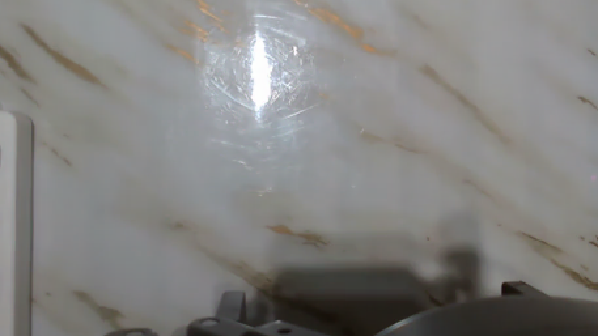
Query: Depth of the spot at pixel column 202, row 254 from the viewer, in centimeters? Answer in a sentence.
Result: The spot at pixel column 202, row 254 lies at roughly 42.8 cm from the camera.
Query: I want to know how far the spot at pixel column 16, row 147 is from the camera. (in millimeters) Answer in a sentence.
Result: The estimated depth of the spot at pixel column 16, row 147 from the camera is 394 mm.
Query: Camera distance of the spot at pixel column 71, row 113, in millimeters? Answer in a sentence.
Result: In camera coordinates, the spot at pixel column 71, row 113 has a depth of 421 mm.
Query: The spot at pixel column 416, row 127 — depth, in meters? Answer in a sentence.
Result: Relative to the camera, the spot at pixel column 416, row 127 sits at a depth of 0.433 m.
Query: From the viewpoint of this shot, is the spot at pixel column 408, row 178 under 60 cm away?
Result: yes
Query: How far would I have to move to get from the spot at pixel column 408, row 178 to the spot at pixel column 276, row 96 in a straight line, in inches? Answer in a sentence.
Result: The spot at pixel column 408, row 178 and the spot at pixel column 276, row 96 sit about 4.5 in from each other.
